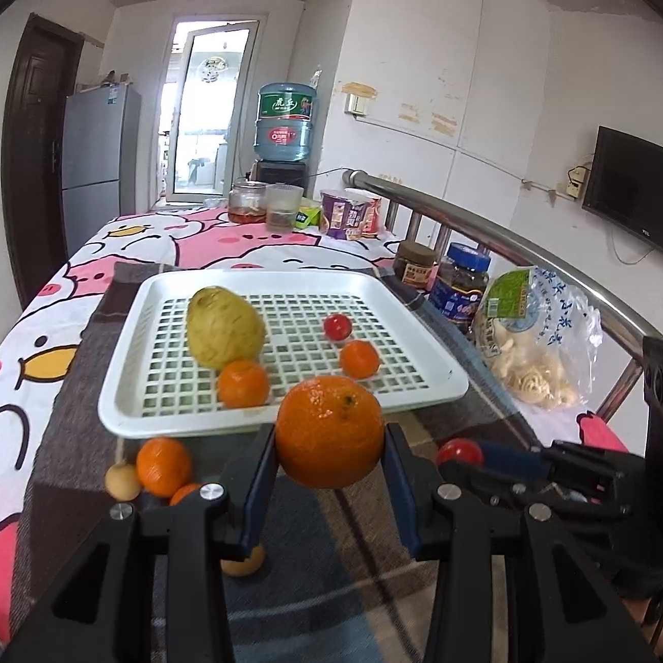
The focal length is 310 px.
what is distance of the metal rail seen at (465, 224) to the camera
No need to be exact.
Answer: Around 63 cm
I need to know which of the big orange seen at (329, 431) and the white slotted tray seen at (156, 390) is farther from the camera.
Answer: The white slotted tray
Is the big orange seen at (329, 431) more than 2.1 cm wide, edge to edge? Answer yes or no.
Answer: Yes
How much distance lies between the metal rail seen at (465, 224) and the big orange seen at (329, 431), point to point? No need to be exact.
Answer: Around 69 cm
